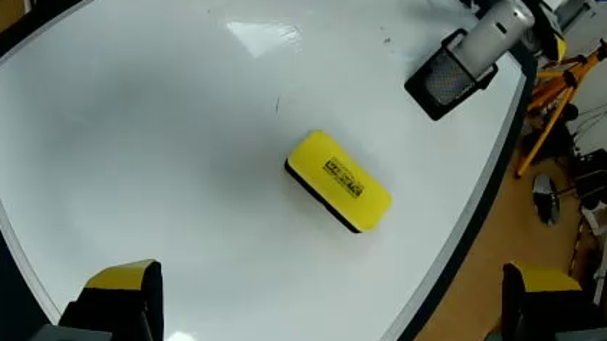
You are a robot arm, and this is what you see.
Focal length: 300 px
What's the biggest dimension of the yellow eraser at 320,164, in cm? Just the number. 10.9
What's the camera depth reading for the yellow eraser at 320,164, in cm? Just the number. 29.6
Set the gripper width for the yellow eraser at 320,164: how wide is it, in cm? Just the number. 5.3
